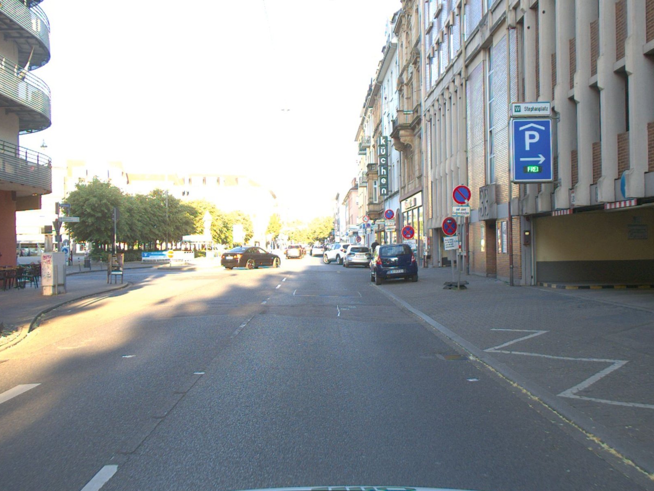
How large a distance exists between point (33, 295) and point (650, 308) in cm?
1872

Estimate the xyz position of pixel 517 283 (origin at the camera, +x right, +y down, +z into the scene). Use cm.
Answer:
(617, 117, 2136)

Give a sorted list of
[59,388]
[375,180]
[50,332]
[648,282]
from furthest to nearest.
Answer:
[375,180]
[648,282]
[50,332]
[59,388]

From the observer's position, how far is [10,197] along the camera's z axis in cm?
2665

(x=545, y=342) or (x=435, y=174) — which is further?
(x=435, y=174)

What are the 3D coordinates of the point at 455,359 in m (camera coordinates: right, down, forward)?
(1.86, 1.56, 9.51)

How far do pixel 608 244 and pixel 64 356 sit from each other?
56.9ft

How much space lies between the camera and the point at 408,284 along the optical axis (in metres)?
24.9

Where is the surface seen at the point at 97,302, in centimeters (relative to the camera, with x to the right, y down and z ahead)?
(-699, 167, 2011)

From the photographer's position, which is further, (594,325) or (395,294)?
(395,294)

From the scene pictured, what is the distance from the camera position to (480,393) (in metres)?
7.19

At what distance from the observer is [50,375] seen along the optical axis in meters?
8.41

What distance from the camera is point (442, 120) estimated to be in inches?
1298

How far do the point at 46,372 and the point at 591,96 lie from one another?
13.3 meters

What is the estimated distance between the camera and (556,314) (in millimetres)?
13265

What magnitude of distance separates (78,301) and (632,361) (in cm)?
1768

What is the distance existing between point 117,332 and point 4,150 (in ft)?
55.1

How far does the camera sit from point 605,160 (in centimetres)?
1463

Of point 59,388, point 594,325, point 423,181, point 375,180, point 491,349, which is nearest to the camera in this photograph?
point 59,388

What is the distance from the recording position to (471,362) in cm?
916

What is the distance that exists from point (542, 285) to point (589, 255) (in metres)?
2.11

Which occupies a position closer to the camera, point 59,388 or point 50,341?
point 59,388

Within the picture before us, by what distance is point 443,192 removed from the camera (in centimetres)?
3303
